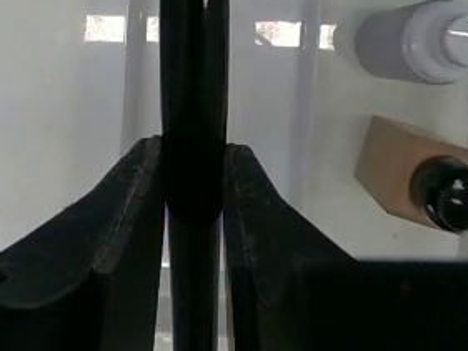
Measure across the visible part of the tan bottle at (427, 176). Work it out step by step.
Actual span: about 3.0 cm
Edge pixels: (413, 220), (439, 141)
Span in the image = sqrt((439 - 413)^2 + (220 - 141)^2) = 83 px
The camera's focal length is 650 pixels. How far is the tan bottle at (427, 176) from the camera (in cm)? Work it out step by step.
Distance from the camera = focal length * actual span / span in the image = 650 * 3.0 / 83 = 23.5 cm
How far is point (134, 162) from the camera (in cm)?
12.8
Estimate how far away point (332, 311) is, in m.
0.03
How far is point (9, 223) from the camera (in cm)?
31.6
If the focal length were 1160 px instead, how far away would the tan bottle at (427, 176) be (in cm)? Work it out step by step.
Distance from the camera = focal length * actual span / span in the image = 1160 * 3.0 / 83 = 41.9 cm
